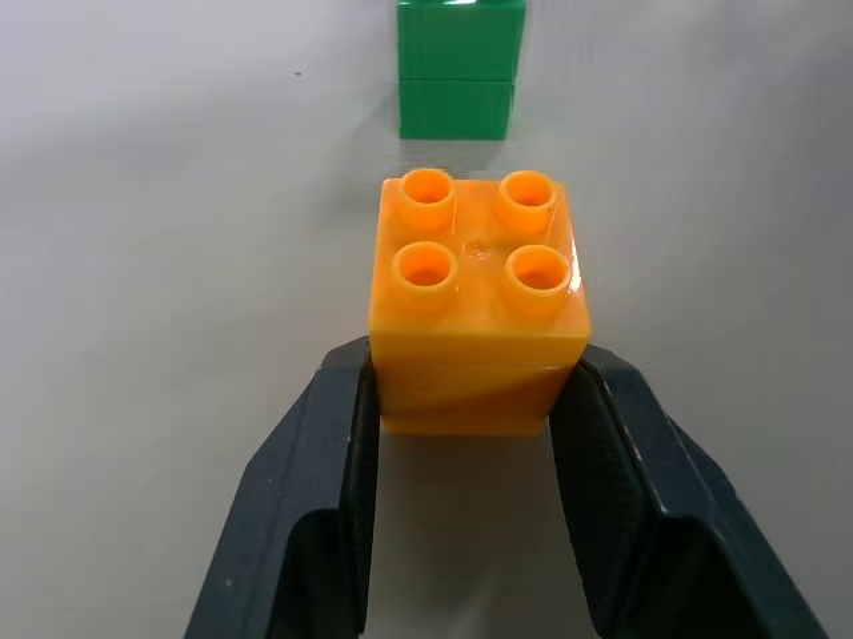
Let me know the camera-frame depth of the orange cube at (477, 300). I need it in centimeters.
The orange cube at (477, 300) has a depth from the camera of 7.8 centimeters.
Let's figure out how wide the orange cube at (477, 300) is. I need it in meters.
Side to side, the width of the orange cube at (477, 300) is about 0.032 meters.
